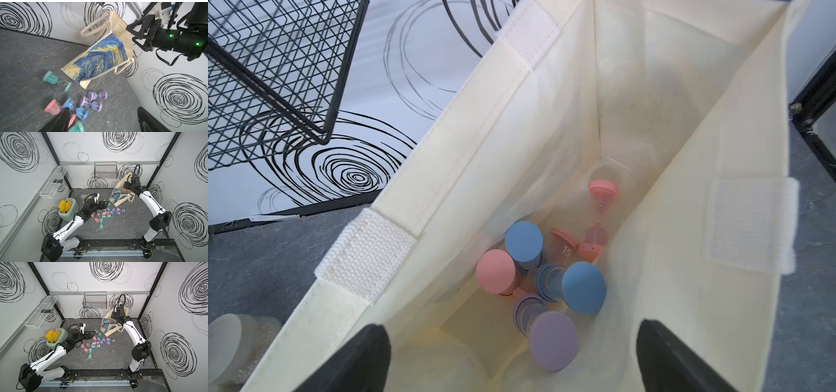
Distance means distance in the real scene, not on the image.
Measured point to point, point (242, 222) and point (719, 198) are 83.0 cm apart.
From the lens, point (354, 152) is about 48.2 cm away.
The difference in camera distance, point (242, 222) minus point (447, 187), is 41.6 cm.
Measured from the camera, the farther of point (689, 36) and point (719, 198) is point (689, 36).
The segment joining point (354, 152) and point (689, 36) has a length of 50.1 cm.
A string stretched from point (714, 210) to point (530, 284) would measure 26.7 cm.
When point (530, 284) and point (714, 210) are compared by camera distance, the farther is point (530, 284).
